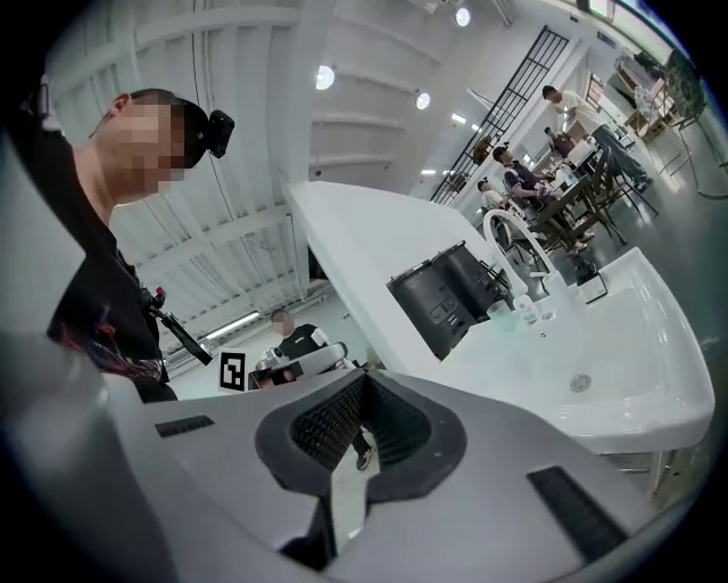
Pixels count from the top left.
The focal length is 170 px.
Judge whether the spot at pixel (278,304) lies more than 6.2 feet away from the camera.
Yes
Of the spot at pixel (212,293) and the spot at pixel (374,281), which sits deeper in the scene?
The spot at pixel (212,293)
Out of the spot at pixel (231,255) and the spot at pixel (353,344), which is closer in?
The spot at pixel (231,255)
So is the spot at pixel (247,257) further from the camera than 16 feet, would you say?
No
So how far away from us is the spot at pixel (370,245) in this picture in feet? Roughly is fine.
7 feet
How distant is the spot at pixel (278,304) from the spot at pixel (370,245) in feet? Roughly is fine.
9 feet
